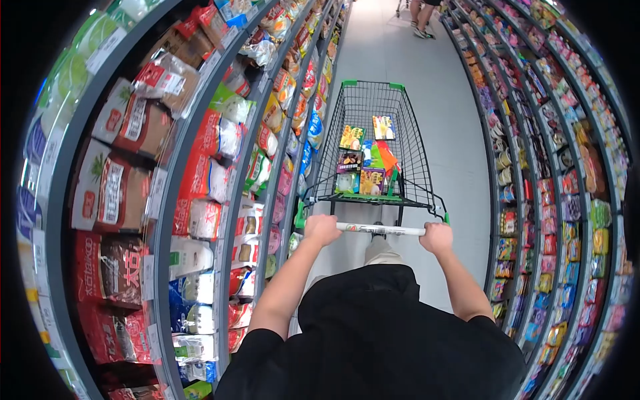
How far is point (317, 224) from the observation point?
605 millimetres

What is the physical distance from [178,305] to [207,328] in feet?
0.391

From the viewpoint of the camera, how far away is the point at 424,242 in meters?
0.594

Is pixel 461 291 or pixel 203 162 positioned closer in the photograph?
pixel 461 291

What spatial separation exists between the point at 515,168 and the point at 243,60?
198.3 cm

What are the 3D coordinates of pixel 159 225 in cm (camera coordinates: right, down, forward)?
(-35.5, 2.4, 31.3)

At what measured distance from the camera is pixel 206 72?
355 millimetres

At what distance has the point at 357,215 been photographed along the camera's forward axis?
1.550 meters

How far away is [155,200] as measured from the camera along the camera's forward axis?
30.0 cm

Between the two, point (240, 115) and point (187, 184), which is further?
point (240, 115)

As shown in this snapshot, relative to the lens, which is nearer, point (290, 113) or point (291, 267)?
point (291, 267)

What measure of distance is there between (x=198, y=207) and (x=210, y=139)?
0.681ft

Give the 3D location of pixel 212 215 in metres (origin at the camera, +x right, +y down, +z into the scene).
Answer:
(-0.356, 0.006, 0.546)

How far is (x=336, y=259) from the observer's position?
157.3cm

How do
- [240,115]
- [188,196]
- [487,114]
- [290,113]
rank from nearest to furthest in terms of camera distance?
[188,196] → [240,115] → [290,113] → [487,114]

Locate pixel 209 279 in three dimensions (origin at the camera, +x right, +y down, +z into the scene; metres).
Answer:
(-0.385, 0.211, 0.544)

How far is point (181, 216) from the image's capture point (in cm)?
48.2

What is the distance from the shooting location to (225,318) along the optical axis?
0.570m

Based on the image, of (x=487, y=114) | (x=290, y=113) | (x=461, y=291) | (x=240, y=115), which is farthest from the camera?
(x=487, y=114)

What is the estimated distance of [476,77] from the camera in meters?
1.504

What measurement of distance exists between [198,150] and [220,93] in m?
0.262

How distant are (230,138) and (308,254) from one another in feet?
1.432

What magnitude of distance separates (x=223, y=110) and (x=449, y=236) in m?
0.853
